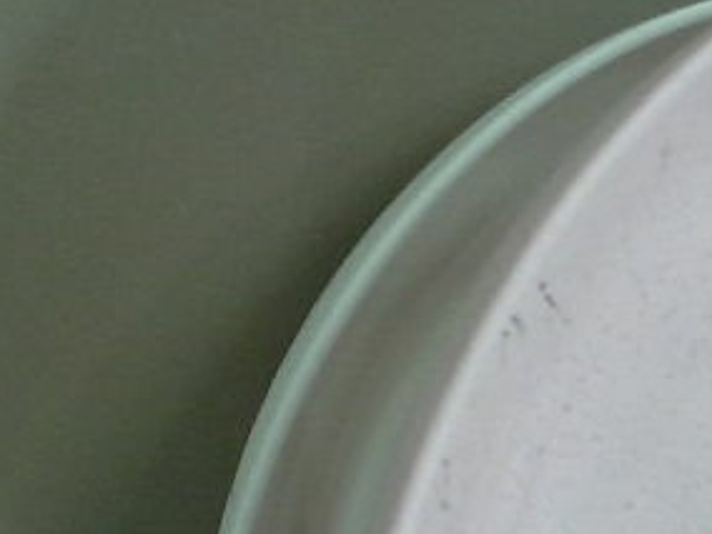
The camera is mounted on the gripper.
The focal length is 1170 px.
the surface at (502, 161)–the surface at (389, 89) distance (mm): 23
viewer distance to the surface at (542, 329) (mm): 191
the surface at (492, 409) range from camera (mm): 190
the surface at (668, 134) depth from viewpoint (mm): 190
sensor-to-surface at (389, 89) distance (mm): 199
est. distance the surface at (555, 329) to the surface at (492, 409) (mm): 16
